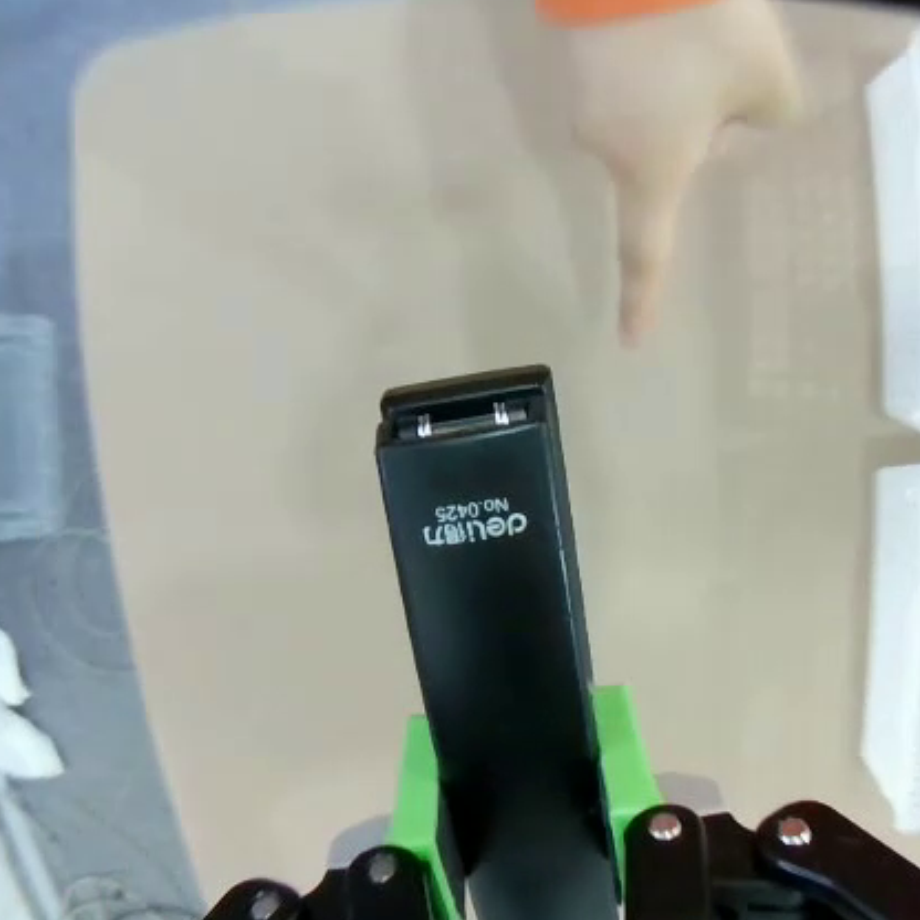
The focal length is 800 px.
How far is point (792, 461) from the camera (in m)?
0.44
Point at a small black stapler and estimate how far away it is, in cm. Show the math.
Position in the image: (489, 620)
Endpoints: (421, 691), (589, 664)
Span in the image = sqrt((589 - 421)**2 + (691 - 664)**2) = 170 px
Real span ~ 2.8 cm
Distance = focal length * real span / span in the image = 800 * 2.8 / 170 = 13.2 cm
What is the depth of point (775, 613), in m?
0.46
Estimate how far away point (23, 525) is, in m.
1.22
